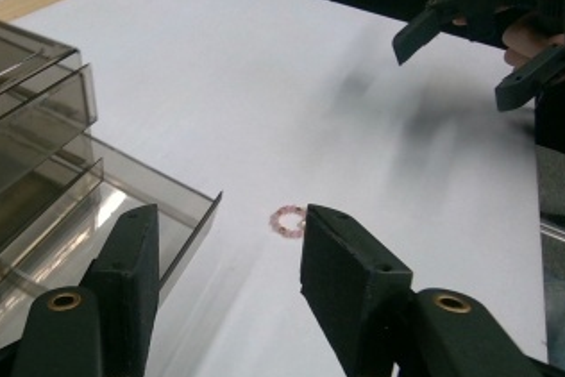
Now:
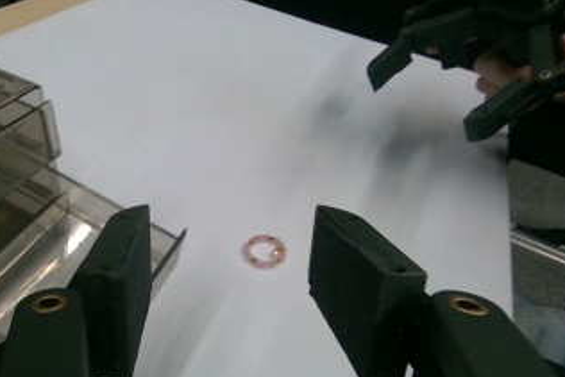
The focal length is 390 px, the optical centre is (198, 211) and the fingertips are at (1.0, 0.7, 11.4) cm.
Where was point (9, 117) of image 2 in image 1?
[47, 82]
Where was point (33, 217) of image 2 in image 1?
[64, 187]
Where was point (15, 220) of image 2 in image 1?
[50, 187]
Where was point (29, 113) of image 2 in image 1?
[68, 77]
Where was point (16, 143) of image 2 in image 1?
[54, 108]
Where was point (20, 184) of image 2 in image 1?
[56, 151]
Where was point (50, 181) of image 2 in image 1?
[84, 149]
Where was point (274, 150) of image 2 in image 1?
[298, 125]
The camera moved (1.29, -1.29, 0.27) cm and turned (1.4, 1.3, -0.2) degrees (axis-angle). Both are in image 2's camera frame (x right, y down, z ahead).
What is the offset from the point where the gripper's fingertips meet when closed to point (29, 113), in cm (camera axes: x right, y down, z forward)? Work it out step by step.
In image 1: (68, 77)
Lens distortion: small
Corrected for the turn = (68, 77) rotated by (-1.4, -1.3, 0.2) degrees = (60, 86)
Disparity in x = 60 - 29 = 31 px
Pixels from centre = 60 - 198 = -138 px
Depth = (focal length * move right - pixels from centre * move ahead) / disparity = (390 * 1.29 - (-138) * 0.27) / 31 = (503.1 - (-37.26)) / 31 = 540.36 / 31 = 17.4 cm
Right of the camera = (x - centre x) * depth / focal length = (29 - 198) * 17.4 / 390 = -7.5 cm
Down from the camera = (y - centre y) * depth / focal length = (113 - 211) * 17.4 / 390 = -4.4 cm
Offset = (right, down, depth) - fingertips = (-7.5, -4.4, 17.4) - (1.0, 0.7, 11.4) = (-8.5, -5.1, 6.0) cm
If I closed now, would that point be between the fingertips? no
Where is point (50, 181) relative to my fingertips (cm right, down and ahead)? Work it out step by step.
In image 1: (84, 149)
Lens distortion: small
Corrected for the turn = (84, 149) rotated by (-1.4, -1.3, 0.2) degrees = (75, 158)
Disparity in x = 75 - 50 = 25 px
Pixels from centre = 75 - 198 = -123 px
Depth = (focal length * move right - pixels from centre * move ahead) / disparity = (390 * 1.29 - (-123) * 0.27) / 25 = (503.1 - (-33.21)) / 25 = 536.31 / 25 = 21.5 cm
Right of the camera = (x - centre x) * depth / focal length = (50 - 198) * 21.5 / 390 = -8.2 cm
Down from the camera = (y - centre y) * depth / focal length = (181 - 211) * 21.5 / 390 = -1.7 cm
Offset = (right, down, depth) - fingertips = (-8.2, -1.7, 21.5) - (1.0, 0.7, 11.4) = (-9.2, -2.4, 10.1) cm
If I closed now, would that point be between the fingertips? no
